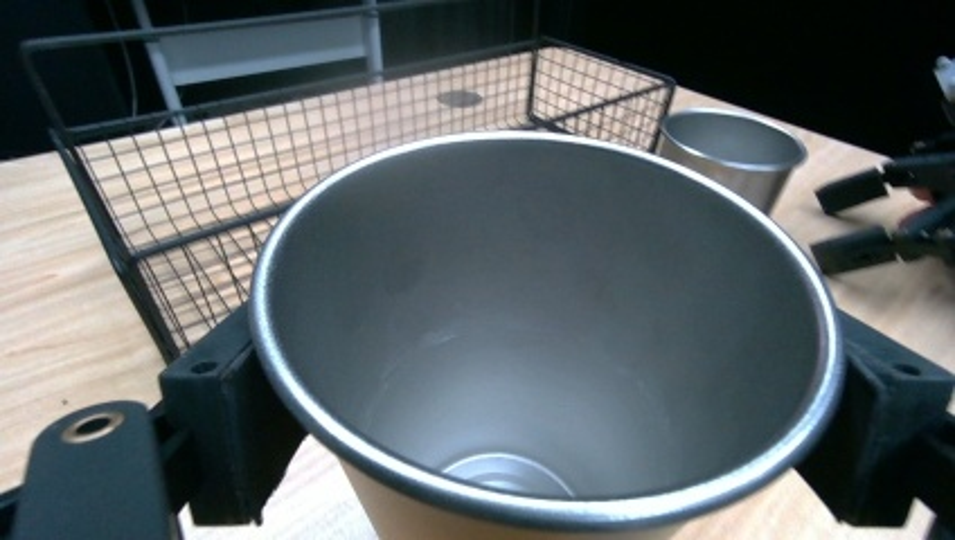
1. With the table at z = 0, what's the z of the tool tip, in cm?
11.8 centimeters
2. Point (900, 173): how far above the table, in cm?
4.8 centimeters
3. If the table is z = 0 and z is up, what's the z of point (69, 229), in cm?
0.0 centimeters
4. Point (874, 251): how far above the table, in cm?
3.2 centimeters
